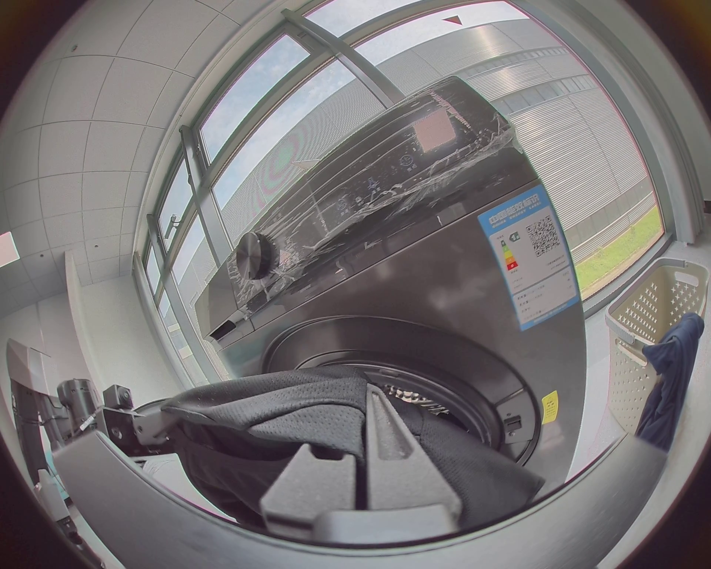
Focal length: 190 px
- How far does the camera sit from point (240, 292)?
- ~24.6 centimeters
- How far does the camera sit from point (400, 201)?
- ~14.0 centimeters
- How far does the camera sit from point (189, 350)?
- ~200.9 centimeters
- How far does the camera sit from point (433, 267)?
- ~15.0 centimeters
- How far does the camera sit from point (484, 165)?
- ~11.0 centimeters
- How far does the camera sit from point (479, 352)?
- ~15.2 centimeters
